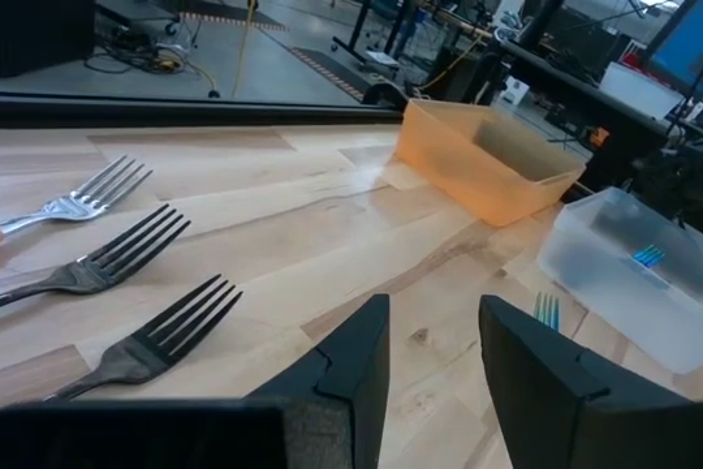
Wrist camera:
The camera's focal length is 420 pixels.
1. Suppose the dark fork @ (98, 271) gets towed away from the blue fork @ (546, 308). Which side of the dark fork @ (98, 271) is at the back, left or right?
right
2. Should a rope on the dark fork @ (98, 271) be pulled rightwards to centre it in the frame?
yes
3. Would the blue fork @ (546, 308) need a longer hook than the dark fork @ (98, 271) to pull it in to the camera?
yes
